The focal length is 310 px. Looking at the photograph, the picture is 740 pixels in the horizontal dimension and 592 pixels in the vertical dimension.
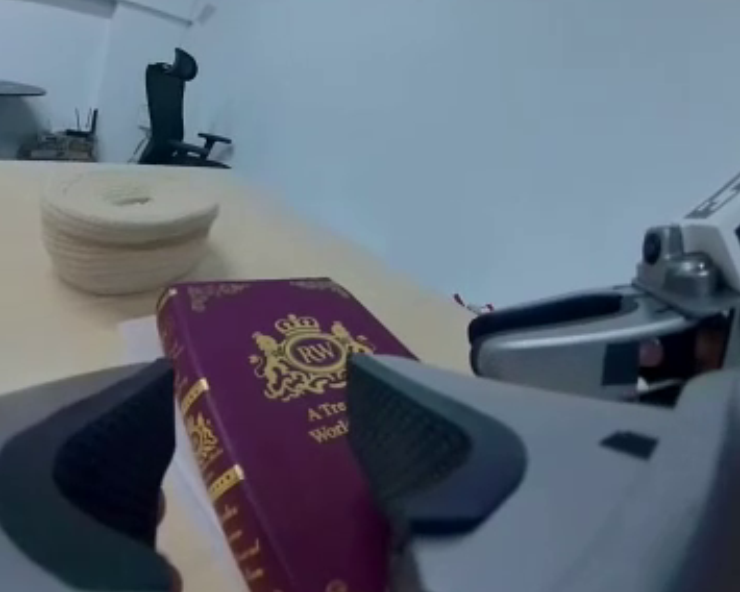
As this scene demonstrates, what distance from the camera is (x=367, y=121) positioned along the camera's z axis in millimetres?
1381

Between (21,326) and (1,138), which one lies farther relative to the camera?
(1,138)

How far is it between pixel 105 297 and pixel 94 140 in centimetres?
249.5

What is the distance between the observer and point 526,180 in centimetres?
119.3

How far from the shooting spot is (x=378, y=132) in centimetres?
137.5

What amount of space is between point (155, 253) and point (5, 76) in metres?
2.462

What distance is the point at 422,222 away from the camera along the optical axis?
1424 mm

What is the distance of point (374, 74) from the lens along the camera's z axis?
1.286m

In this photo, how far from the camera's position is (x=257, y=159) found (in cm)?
173.5

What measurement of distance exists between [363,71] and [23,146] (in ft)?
7.800

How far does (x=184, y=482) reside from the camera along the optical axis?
0.546 ft

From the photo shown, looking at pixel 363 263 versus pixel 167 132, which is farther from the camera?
pixel 167 132

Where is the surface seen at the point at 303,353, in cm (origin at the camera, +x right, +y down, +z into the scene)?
(-4.0, 3.7, 20.0)

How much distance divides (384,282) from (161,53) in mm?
2602

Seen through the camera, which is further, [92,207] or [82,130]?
[82,130]

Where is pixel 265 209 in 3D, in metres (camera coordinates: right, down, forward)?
(-0.213, -0.177, 0.615)

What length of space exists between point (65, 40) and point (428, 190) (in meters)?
2.565

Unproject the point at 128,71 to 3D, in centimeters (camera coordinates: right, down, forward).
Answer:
(-172.6, -163.4, 144.2)

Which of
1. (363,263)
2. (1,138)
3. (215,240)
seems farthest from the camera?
(1,138)

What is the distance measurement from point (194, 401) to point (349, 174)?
4.952ft

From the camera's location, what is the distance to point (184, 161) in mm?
1529

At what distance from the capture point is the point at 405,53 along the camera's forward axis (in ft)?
3.927

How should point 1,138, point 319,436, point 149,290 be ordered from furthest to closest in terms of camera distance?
point 1,138, point 149,290, point 319,436
